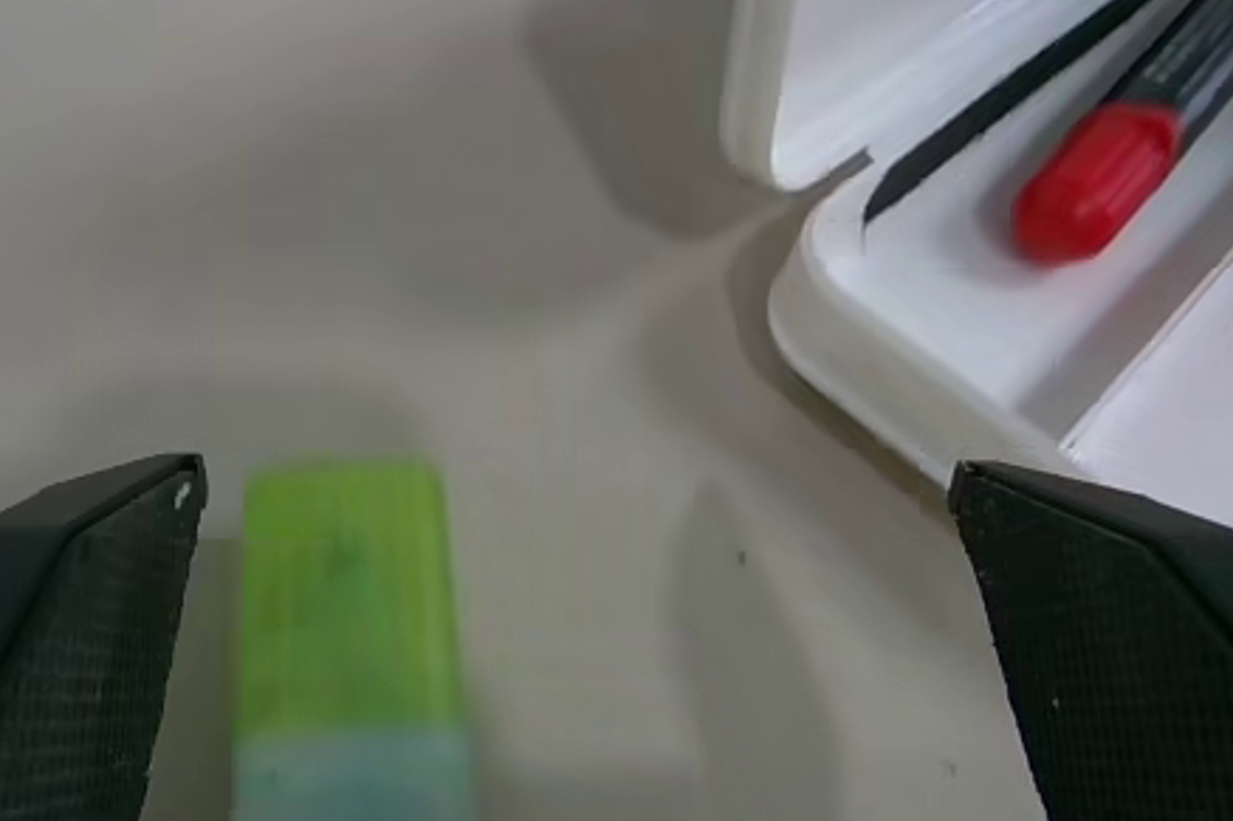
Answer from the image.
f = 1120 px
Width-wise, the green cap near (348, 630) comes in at 2.3 cm.
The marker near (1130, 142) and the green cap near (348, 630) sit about 15.9 cm from each other.
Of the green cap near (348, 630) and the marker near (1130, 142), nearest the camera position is the green cap.
